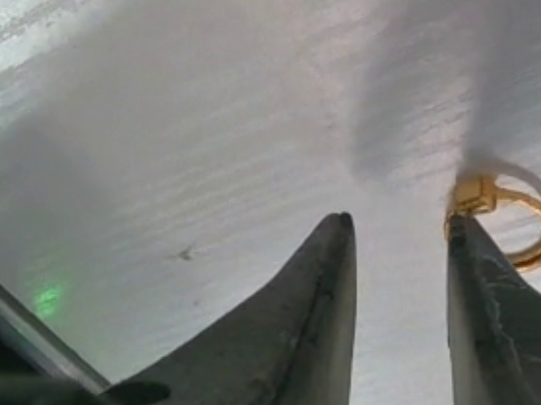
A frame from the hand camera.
Q1. For this photo, is the point at x=441, y=396 or the point at x=229, y=53 closer to the camera?
A1. point at x=229, y=53

Q2. how far away is the point at x=412, y=163 from the camera in this shot
[cm] No need to be exact. Digits only.
A2. 16

Q3. Find the distance between the point at x=501, y=80 and the camera. [cm] No need to be exact. Digits only.
A3. 14

Q4. Tell me how far into the scene the point at x=289, y=293 sits, measured from the camera. [cm] No need to be exact. Digits only.
A4. 11

Q5. how far away is the point at x=371, y=84 from the camera in this shot
[cm] No need to be exact. Digits only.
A5. 15

Q6. In this photo, does the point at x=328, y=150 lie less than 23 cm from the point the shot was taken from?
A6. yes

Q7. Work out how far the point at x=371, y=84 is from the point at x=289, y=293. [cm] No need to be exact. Digits only.
A7. 5

